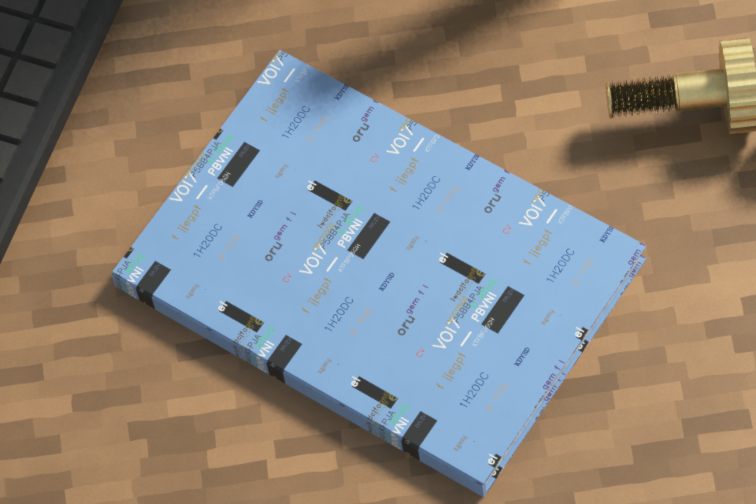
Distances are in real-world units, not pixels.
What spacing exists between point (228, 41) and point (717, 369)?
255 millimetres

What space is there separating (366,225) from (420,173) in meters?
0.03

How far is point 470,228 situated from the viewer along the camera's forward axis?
1336 millimetres

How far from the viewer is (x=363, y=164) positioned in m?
1.35

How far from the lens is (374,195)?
4.419 ft

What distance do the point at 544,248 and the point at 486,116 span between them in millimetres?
73

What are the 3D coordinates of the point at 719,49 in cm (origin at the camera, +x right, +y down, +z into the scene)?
(13.9, -8.3, 135.5)

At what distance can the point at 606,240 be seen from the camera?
1329 mm

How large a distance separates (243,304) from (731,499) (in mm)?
209

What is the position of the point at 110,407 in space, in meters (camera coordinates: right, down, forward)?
(-0.107, 0.062, 1.325)

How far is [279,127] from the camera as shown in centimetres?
136.5

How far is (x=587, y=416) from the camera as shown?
1.31 metres

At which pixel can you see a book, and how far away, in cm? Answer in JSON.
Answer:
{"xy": [381, 270], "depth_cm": 133.1}

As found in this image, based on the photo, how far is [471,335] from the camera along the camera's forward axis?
1.31 meters

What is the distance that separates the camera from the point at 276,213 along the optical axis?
134.6 cm
